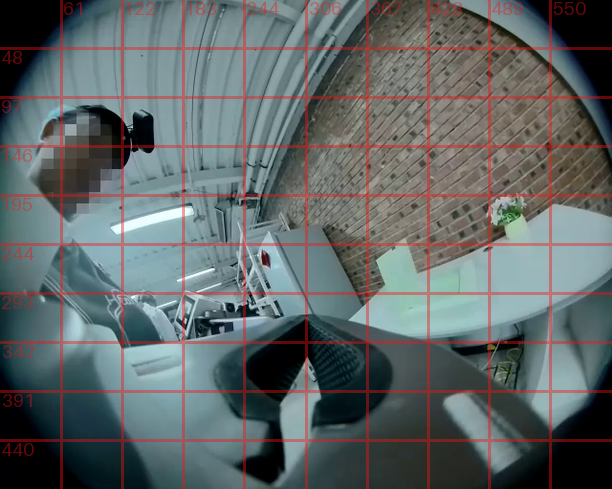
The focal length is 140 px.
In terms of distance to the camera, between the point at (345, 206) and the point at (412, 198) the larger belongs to the point at (345, 206).
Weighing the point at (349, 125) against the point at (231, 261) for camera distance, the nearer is the point at (349, 125).
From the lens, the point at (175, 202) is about one hundred seventy-four centimetres away.
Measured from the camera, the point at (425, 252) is seventy-seven centimetres away.
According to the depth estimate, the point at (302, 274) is one hundred seven centimetres from the camera.
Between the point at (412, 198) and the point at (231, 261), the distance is four hundred twenty-eight centimetres.
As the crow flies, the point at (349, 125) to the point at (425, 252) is one hundred seven centimetres.
